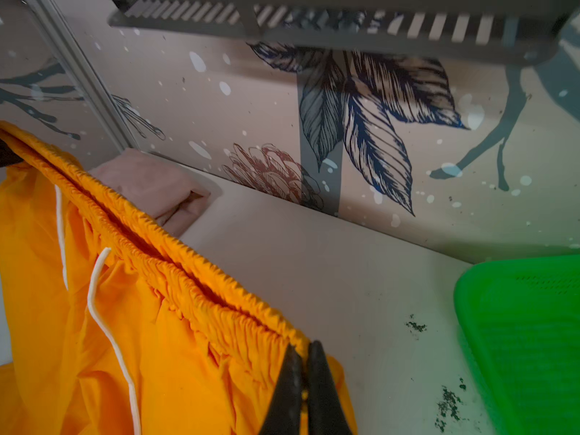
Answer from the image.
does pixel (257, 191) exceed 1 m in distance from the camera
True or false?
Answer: False
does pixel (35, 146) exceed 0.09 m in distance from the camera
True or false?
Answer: True
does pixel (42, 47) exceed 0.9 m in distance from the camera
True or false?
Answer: False
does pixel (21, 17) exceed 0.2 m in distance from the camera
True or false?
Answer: True
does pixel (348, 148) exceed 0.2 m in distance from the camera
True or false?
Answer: True
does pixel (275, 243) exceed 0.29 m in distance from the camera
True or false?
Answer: True
